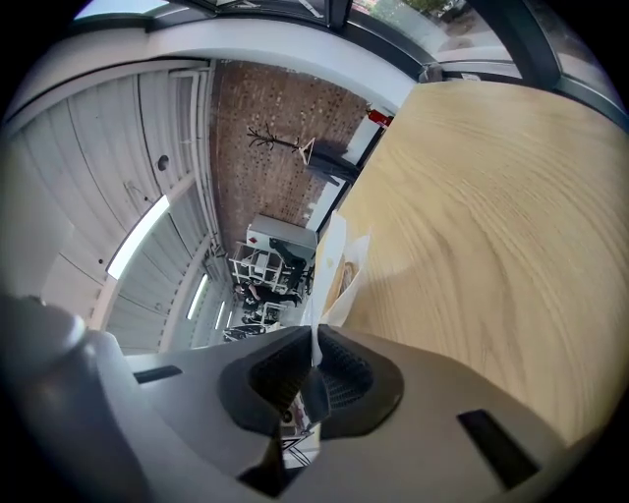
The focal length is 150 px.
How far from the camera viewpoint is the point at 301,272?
2.678 meters

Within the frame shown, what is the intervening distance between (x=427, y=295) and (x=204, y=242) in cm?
440.3

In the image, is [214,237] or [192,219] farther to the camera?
[214,237]

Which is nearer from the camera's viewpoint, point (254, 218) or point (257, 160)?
point (257, 160)

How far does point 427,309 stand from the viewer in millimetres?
123

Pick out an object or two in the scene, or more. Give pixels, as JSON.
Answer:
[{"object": "bag", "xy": [339, 266]}]

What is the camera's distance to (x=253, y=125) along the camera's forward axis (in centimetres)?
167.4

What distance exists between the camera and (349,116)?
1.535 m

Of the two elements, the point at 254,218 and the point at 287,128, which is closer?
the point at 287,128

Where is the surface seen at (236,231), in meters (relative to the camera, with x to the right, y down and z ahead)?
(-2.028, -0.551, 3.522)

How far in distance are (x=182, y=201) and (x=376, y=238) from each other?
332.9 cm

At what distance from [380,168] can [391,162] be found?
0.035m

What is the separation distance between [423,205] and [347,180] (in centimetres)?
217.4

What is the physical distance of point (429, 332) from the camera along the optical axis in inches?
4.37

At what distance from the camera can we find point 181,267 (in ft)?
8.493

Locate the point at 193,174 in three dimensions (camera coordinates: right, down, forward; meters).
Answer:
(-2.208, -1.418, 2.045)

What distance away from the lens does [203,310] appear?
398.4 centimetres

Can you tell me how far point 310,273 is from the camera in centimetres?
279.2
